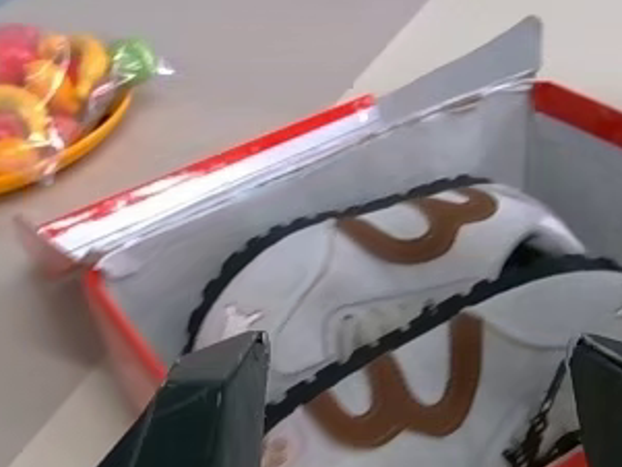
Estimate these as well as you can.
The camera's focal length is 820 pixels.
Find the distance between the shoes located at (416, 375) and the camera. 23.8 cm.
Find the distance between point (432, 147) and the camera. 33.8 cm.
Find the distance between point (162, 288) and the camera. 30.4 cm.
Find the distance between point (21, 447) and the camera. 31.2 cm.
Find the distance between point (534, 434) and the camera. 23.0 cm.
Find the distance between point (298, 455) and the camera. 23.0 cm.
